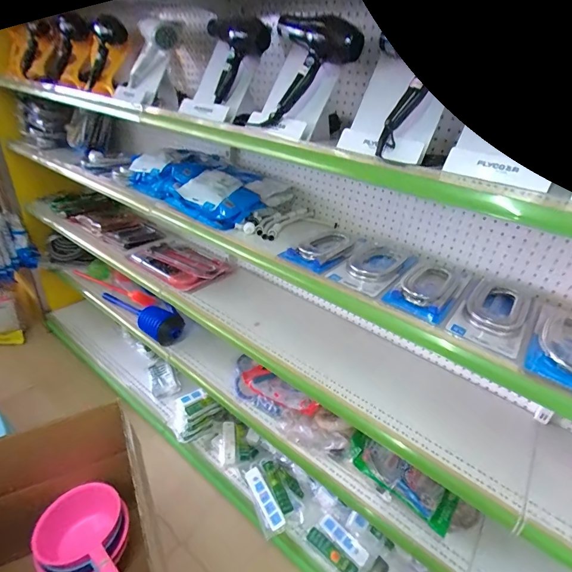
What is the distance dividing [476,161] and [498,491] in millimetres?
729

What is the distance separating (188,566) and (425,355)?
134.0 centimetres

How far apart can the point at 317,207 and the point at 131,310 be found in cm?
119.3

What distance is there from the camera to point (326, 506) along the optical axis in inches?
58.25

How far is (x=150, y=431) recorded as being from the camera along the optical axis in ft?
6.477

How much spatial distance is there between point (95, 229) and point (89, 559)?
5.098 feet

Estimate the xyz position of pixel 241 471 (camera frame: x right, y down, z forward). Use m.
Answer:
(-0.200, 0.835, 1.589)

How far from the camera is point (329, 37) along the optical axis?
2.551 feet

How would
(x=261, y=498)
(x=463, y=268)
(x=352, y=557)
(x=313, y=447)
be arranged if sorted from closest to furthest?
(x=463, y=268), (x=313, y=447), (x=352, y=557), (x=261, y=498)

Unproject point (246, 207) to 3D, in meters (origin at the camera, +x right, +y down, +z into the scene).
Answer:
(-0.133, -0.266, 1.189)

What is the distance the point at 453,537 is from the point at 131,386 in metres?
1.966

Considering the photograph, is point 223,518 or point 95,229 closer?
point 223,518

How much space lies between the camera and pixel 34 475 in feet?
2.822

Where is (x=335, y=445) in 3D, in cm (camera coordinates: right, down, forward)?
(15.8, 51.4, 113.3)

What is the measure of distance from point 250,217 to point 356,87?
48.7cm

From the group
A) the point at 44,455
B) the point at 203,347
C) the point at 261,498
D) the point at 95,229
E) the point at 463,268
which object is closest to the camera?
the point at 44,455

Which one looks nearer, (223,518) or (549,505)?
(549,505)

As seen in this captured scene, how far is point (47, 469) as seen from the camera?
87.5 centimetres

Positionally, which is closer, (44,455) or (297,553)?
(44,455)

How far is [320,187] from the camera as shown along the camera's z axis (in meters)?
1.206

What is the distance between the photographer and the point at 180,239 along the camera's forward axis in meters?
1.882

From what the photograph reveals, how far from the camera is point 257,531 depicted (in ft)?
4.936

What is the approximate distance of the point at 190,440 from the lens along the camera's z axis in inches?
69.50
